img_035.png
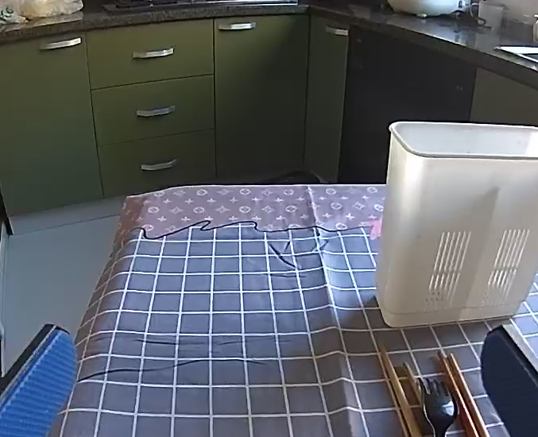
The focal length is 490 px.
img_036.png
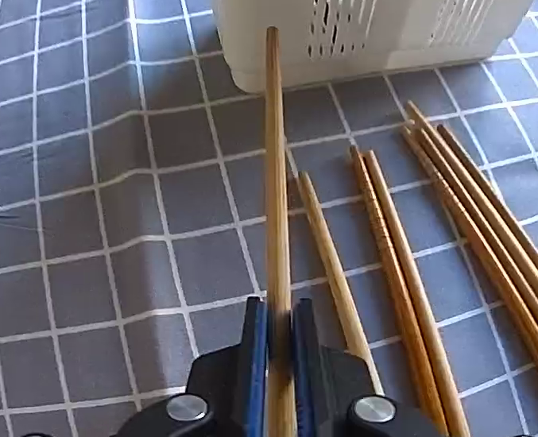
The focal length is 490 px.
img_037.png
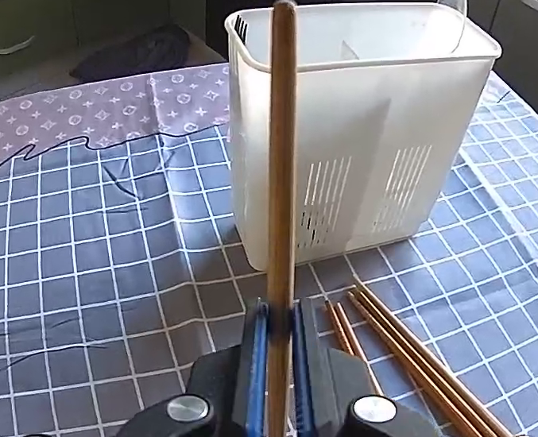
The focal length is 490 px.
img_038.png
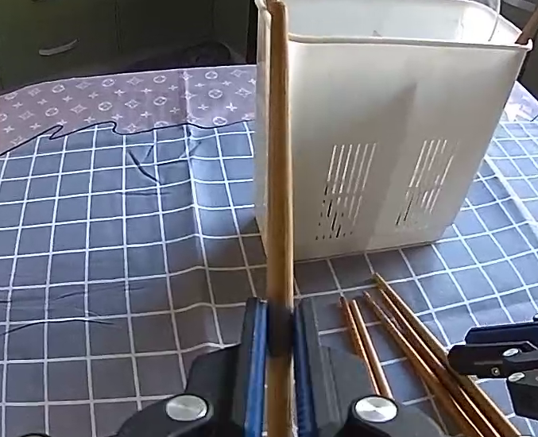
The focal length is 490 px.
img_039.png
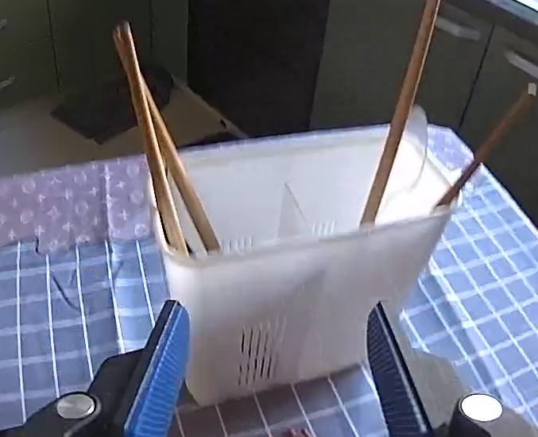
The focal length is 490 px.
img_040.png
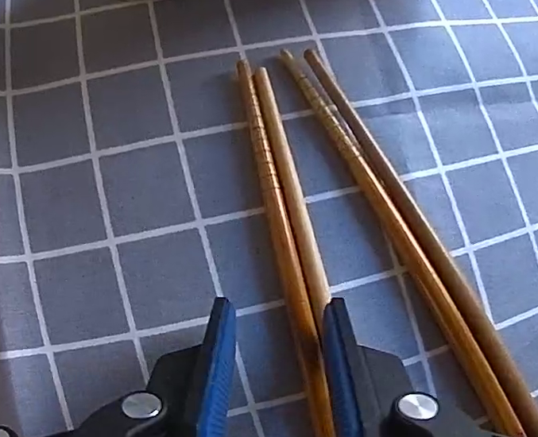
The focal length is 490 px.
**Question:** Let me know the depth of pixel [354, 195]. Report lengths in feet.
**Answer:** 0.5

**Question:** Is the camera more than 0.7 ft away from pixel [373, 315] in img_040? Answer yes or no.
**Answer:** No

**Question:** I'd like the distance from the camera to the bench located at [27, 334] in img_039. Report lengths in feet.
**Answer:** 1.1

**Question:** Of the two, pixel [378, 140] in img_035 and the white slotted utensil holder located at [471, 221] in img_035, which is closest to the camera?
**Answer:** white slotted utensil holder located at [471, 221] in img_035

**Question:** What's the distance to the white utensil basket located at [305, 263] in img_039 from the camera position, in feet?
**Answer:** 0.7

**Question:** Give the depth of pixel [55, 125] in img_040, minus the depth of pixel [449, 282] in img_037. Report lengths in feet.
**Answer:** -0.6

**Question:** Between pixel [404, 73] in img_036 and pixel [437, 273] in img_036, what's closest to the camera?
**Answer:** pixel [437, 273] in img_036

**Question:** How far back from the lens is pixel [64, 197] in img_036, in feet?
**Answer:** 0.6

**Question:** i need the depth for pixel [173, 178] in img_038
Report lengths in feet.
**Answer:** 1.2

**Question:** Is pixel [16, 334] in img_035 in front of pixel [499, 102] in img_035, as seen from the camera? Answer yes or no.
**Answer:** No

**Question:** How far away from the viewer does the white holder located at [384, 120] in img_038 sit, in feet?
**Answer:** 0.8

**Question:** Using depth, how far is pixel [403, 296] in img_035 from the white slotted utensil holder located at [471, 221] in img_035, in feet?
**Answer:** 0.3

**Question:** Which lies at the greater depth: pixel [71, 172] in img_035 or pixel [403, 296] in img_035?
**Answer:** pixel [71, 172] in img_035

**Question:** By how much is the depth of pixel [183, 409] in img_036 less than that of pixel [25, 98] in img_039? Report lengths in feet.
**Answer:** 5.0

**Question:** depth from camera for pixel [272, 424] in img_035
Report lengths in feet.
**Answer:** 1.0

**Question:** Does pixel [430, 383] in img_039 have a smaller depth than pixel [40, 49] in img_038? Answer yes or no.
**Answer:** Yes

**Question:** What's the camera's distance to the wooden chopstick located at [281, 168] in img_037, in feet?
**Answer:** 0.4

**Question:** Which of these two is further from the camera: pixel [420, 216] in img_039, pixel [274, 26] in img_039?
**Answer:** pixel [274, 26] in img_039

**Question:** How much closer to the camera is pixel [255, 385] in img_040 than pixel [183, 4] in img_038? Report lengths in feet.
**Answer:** 5.4

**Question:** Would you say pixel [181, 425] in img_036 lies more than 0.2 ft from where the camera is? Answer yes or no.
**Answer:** Yes

